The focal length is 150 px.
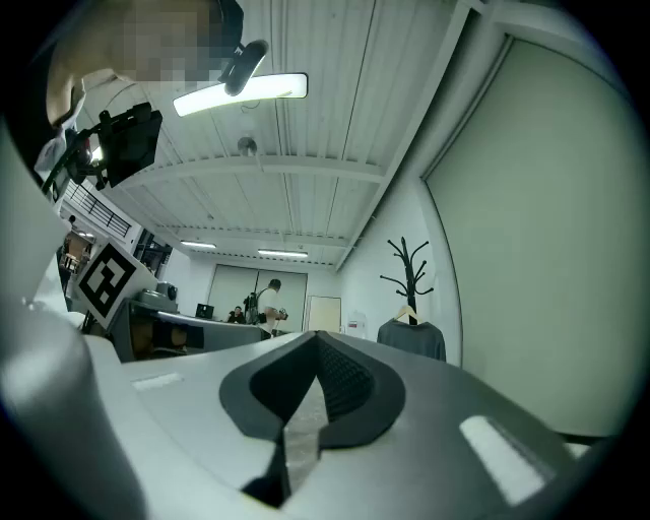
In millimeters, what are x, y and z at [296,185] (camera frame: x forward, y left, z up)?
(2171, 425, 1079)

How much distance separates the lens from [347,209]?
262.3 centimetres

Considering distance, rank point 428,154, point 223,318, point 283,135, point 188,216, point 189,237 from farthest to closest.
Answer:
point 223,318 > point 189,237 > point 188,216 > point 283,135 > point 428,154

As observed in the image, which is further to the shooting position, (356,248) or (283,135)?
(356,248)

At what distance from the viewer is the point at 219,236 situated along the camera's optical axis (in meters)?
3.383

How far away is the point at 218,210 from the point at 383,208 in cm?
313.0

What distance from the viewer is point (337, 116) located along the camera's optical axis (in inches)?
48.06

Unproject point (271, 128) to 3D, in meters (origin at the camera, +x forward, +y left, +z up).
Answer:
(1.352, 0.581, 1.421)

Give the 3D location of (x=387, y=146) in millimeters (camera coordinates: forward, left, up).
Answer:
(1469, -730, 1269)

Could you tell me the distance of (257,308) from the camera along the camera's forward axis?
195.7cm

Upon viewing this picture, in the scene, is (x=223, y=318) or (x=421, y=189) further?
(x=223, y=318)

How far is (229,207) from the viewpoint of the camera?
8.692 ft

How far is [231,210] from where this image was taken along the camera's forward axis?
2.739 metres

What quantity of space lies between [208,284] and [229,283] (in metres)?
0.771

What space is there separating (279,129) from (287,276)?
14.459 feet

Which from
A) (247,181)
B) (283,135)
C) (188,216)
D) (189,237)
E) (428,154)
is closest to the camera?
(428,154)

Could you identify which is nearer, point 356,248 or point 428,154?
point 428,154

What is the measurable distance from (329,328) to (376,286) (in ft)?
8.415

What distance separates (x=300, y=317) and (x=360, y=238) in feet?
10.393

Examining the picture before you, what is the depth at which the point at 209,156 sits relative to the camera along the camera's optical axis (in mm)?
1577

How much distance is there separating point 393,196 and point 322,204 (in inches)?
46.64

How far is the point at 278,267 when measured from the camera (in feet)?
16.949

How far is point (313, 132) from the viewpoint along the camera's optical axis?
1.411 m
